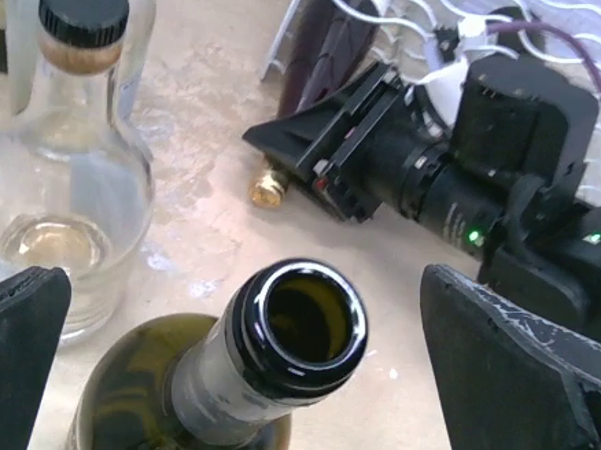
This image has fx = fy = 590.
Quick one: depth of the wine bottle seen at x=228, y=373, in centimetres?
Answer:
12.1 cm
